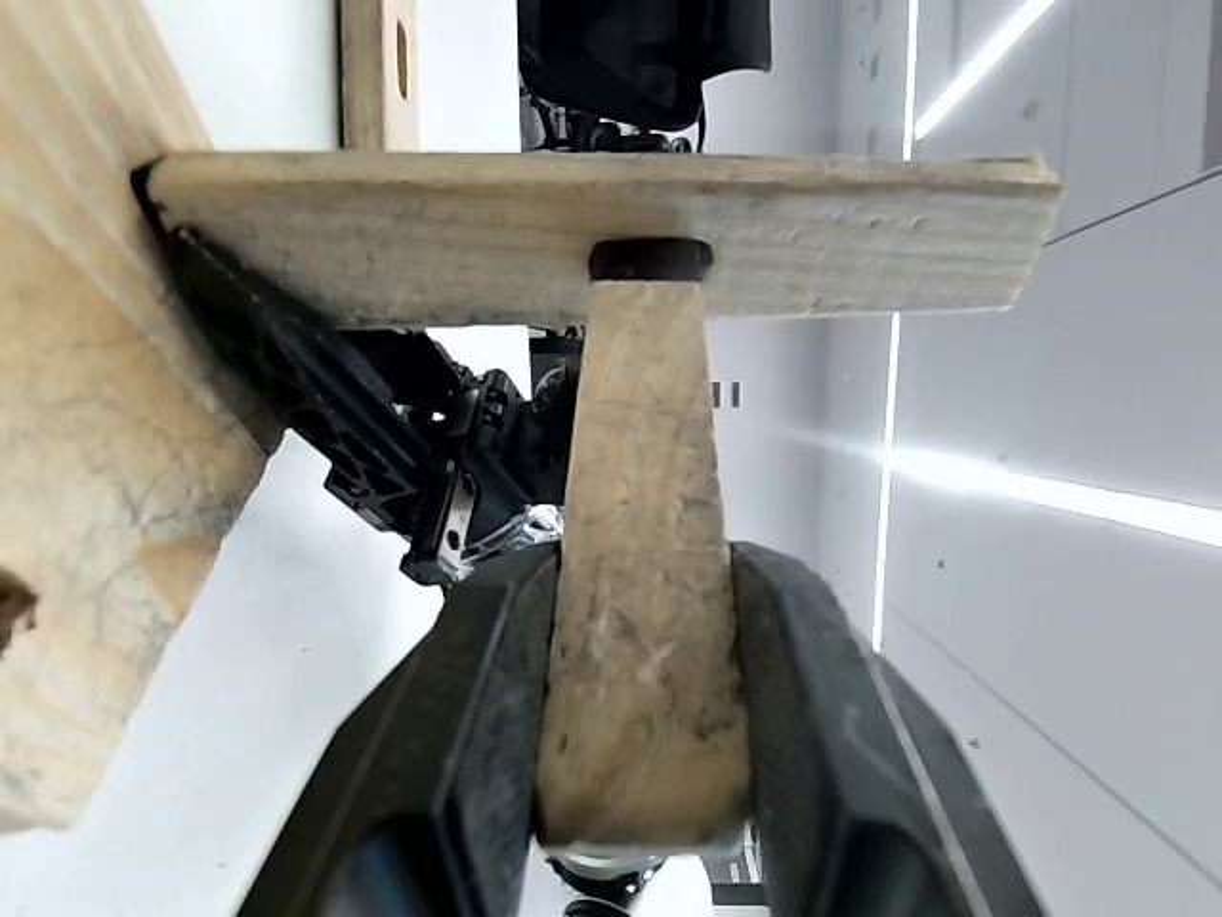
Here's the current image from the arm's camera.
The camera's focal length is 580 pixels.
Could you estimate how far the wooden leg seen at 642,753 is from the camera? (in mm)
76mm
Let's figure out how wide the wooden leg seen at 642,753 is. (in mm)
26mm
